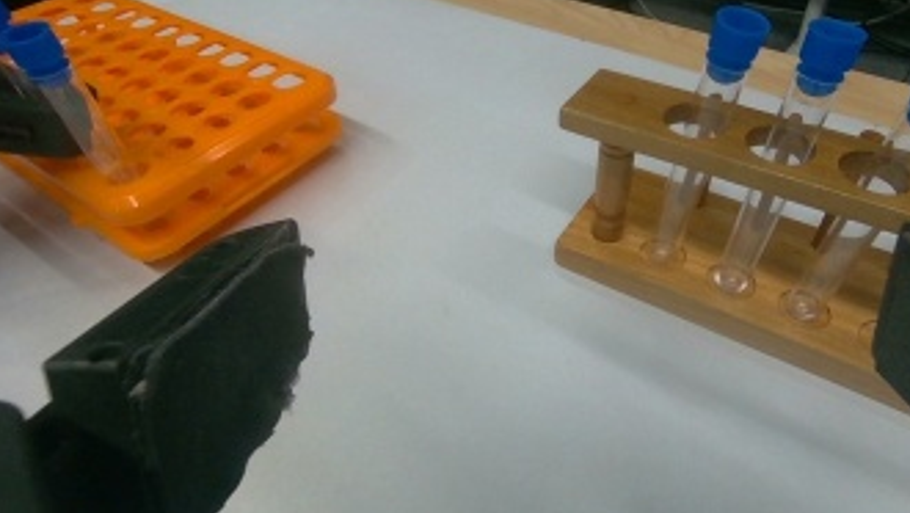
| more distant of the wooden test-tube rack near x=624, y=108 / the blue cap near x=737, y=37 | The wooden test-tube rack |
